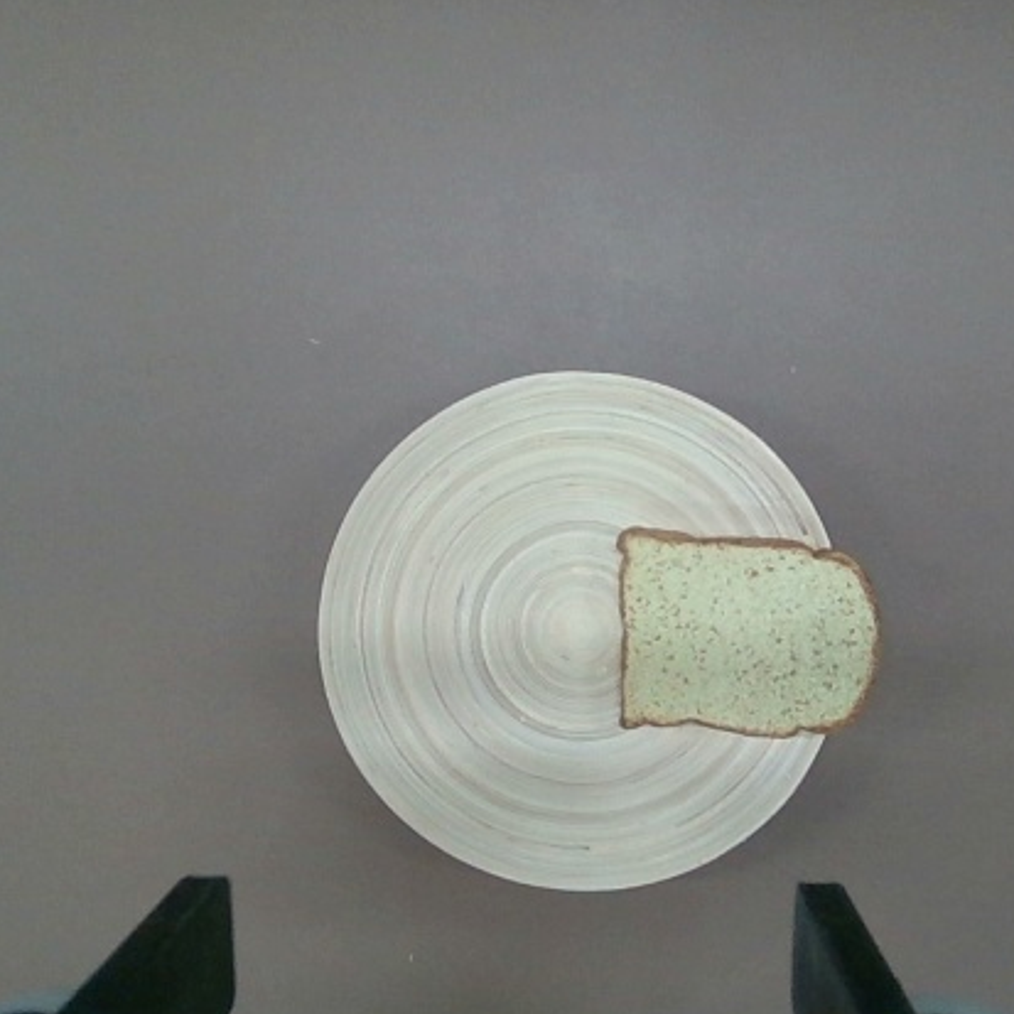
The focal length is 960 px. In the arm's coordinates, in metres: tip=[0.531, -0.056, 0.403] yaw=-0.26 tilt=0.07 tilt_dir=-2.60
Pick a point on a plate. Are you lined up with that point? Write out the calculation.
Plate: pixel (467, 602)
Where the gripper would land: (594, 552)
Error right in the picture ~ -0.075 m
Error up in the picture ~ -0.029 m
Picture right, in the arm's axes = (cos(yaw), sin(yaw)) = (cos(-0.26), sin(-0.26)) = (0.966, -0.257)
Picture up, in the arm's axes = (-sin(yaw), cos(yaw)) = (0.257, 0.966)
Move = error right * picture right + error up * picture up = -0.075 * (0.966, -0.257) + (-0.029) * (0.257, 0.966) = (-0.080, -0.009) m
Goal = tip + move = (0.531, -0.056) + (-0.080, -0.009) = (0.451, -0.065) m
Length of the move = sqrt((-0.080)**2 + (-0.009)**2) = 0.081 m
Lined up (within 0.02 m)? 0.081 >= 0.02, so no
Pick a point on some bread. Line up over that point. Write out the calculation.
Bread: pixel (752, 634)
Where the gripper would land: (594, 552)
Error right in the picture ~ 0.087 m
Error up in the picture ~ -0.041 m
Picture right, in the arm's axes = (cos(yaw), sin(yaw)) = (cos(-0.26), sin(-0.26)) = (0.966, -0.257)
Picture up, in the arm's axes = (-sin(yaw), cos(yaw)) = (0.257, 0.966)
Move = error right * picture right + error up * picture up = 0.087 * (0.966, -0.257) + (-0.041) * (0.257, 0.966) = (0.074, -0.062) m
Goal = tip + move = (0.531, -0.056) + (0.074, -0.062) = (0.605, -0.118) m
Length of the move = sqrt(0.074**2 + (-0.062)**2) = 0.097 m
Lined up to begin with (within 0.02 m)? 0.097 >= 0.02, so no
